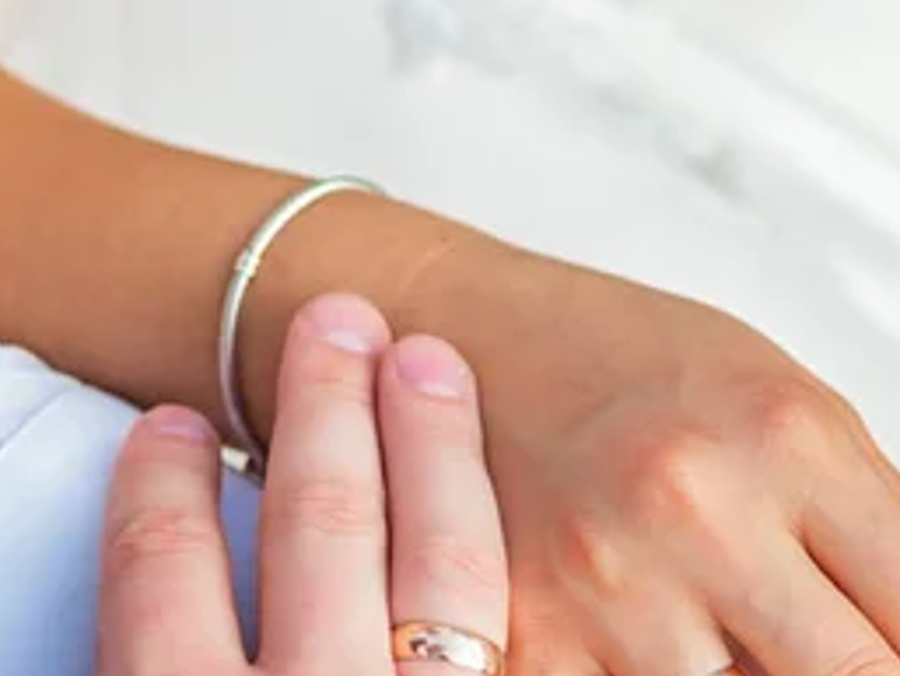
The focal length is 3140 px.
### please estimate depth for the silver bracelet
570mm

### what is distance of the point at column 127, row 316 to the camera
581mm

### Work out how far the silver bracelet at column 239, row 309 is from the point at column 660, row 422.
84mm

